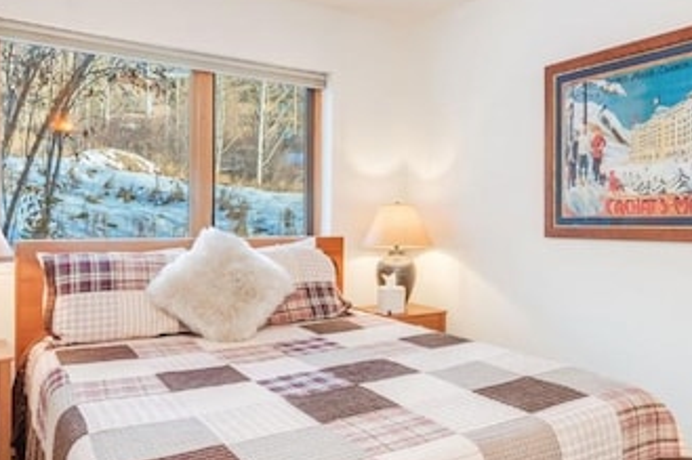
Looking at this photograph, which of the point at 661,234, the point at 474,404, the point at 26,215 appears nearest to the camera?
the point at 474,404

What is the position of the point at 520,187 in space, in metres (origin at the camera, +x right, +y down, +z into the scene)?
(0.94, -0.23, 3.19)

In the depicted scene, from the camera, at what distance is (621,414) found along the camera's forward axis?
1718mm

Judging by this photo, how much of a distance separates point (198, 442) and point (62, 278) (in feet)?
4.96

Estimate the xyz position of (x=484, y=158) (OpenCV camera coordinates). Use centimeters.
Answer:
(80, -41, 344)

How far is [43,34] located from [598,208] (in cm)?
274

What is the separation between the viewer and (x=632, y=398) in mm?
1783

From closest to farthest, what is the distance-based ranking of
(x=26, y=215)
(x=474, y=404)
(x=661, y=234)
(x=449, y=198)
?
(x=474, y=404) < (x=661, y=234) < (x=26, y=215) < (x=449, y=198)

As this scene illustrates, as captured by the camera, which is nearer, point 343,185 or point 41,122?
point 41,122

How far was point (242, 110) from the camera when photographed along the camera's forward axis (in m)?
3.63

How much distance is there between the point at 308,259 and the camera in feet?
10.3

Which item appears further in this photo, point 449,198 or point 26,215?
point 449,198

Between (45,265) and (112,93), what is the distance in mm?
1009

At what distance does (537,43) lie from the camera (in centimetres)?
308

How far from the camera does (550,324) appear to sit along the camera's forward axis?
119 inches

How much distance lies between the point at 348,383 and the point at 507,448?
1.98ft

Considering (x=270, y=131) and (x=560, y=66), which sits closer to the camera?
(x=560, y=66)

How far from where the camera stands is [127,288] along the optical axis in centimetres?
274

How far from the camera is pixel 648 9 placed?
2.54m

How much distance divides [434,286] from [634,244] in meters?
1.44

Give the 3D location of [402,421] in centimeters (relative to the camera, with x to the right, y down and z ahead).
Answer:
(15, 49, 159)

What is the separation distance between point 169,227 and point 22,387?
1068 millimetres

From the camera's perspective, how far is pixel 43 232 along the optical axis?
10.3 ft
